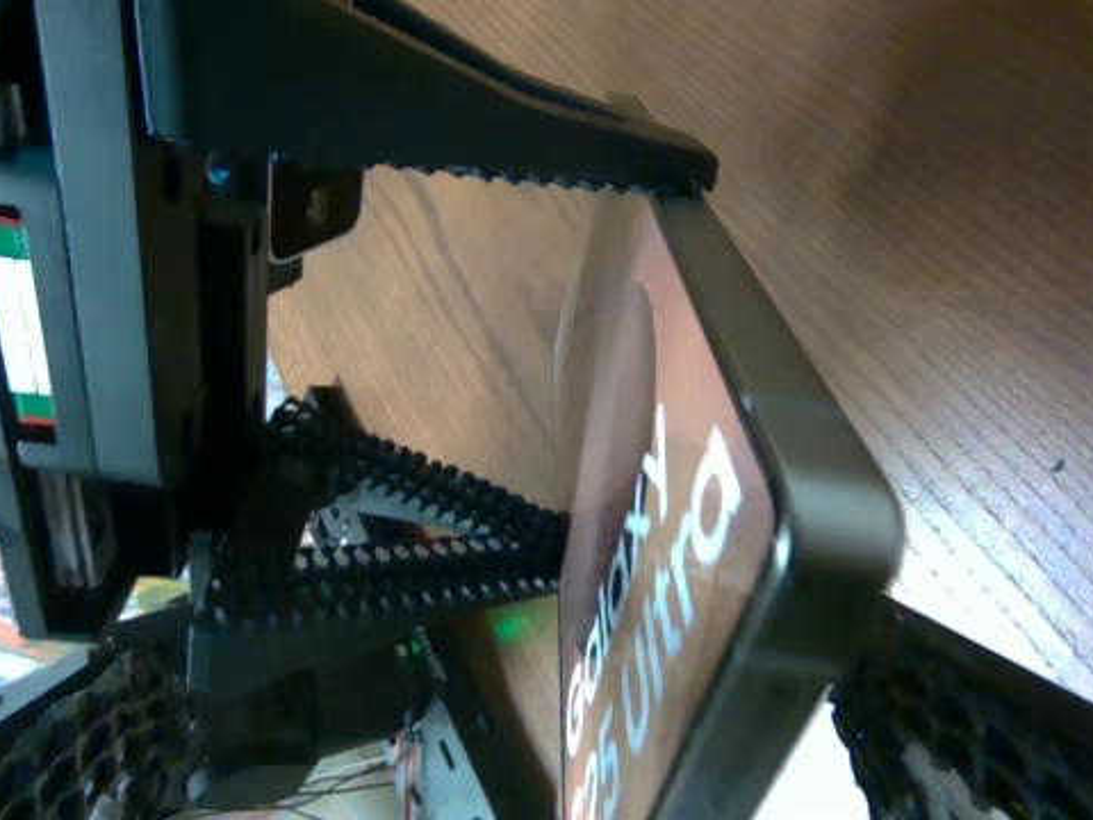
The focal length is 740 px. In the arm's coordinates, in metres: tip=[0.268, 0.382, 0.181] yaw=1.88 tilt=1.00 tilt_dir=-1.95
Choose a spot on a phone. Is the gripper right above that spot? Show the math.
Phone: at (736, 511)
Where the gripper would land: (975, 585)
Offset right in the picture ≈ 0.045 m (measured parallel to the ground, though from here the point appears left of the landing spot)
Offset up in the picture ≈ 0.021 m
Picture right, in the arm's axes = (cos(yaw), sin(yaw)) = (cos(1.88), sin(1.88)) = (-0.304, 0.953)
Picture up, in the arm's axes = (-sin(yaw), cos(yaw)) = (-0.953, -0.304)
Move = offset right × picture right + offset up × picture up = 0.045 × (-0.304, 0.953) + 0.021 × (-0.953, -0.304) = (-0.034, 0.037) m
Goal = tip + move = (0.268, 0.382) + (-0.034, 0.037) = (0.234, 0.419) m
Length of the move = √((-0.034)² + 0.037²) = 0.050 m
Lined up (within 0.02 m)? 0.050 ≥ 0.02, so no
